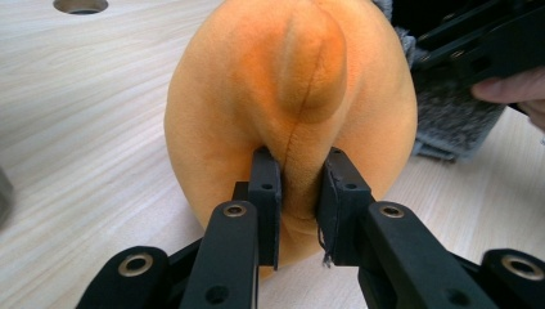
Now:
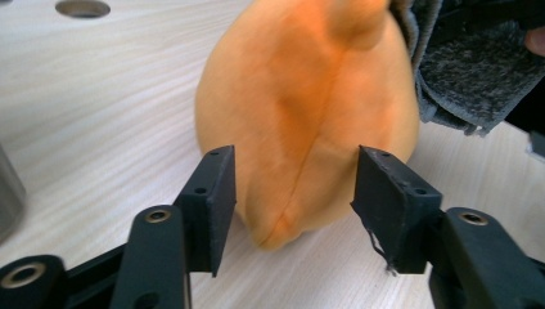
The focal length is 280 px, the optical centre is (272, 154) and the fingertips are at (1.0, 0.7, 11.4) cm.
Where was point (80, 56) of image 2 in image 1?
[76, 51]
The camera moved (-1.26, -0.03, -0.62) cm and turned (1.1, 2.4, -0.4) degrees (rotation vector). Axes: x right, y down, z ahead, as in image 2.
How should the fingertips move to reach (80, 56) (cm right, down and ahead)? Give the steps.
Match in image 1: (76, 51)
Lens distortion: small
Corrected for the turn = (76, 51) rotated by (-1.1, -2.4, 0.4) degrees = (60, 53)
Shift in x = 60 - 80 = -20 px
Pixels from centre = 60 - 272 = -212 px
Depth = (focal length * move right - pixels from centre * move ahead) / shift = (280 * (-1.26) - (-212) * (-0.62)) / (-20) = (-352.8 - 131.44) / (-20) = -484.24 / (-20) = 24.2 cm
Right of the camera ~ -16.8 cm
Down from the camera ~ -8.6 cm
From the fingertips = (right, down, depth) - fingertips = (-16.8, -8.6, 24.2) - (1.0, 0.7, 11.4) = (-17.8, -9.3, 12.8) cm
Between the fingers? no
